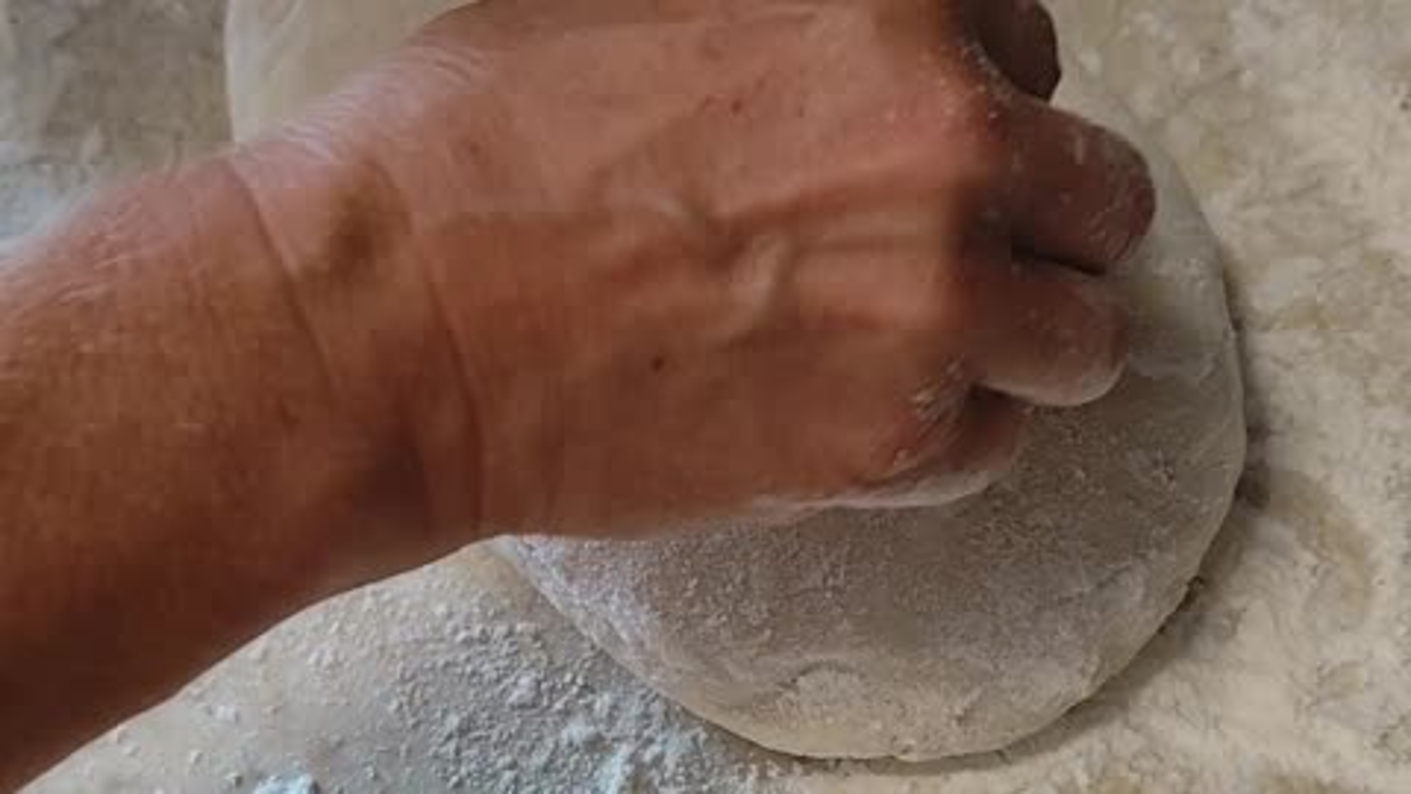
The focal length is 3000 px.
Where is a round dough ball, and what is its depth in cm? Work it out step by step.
Location: (950, 569)
Edges: (674, 698), (1239, 404)
Size in pixels = √((1239 - 674)² + (698 - 404)²) = 637 px
True size ≈ 9.5 cm
Distance = focal length · true size / size in pixels = 3000 · 9.5 / 637 = 44.7 cm
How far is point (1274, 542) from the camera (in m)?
0.460
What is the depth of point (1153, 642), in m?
0.466
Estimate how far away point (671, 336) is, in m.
0.382
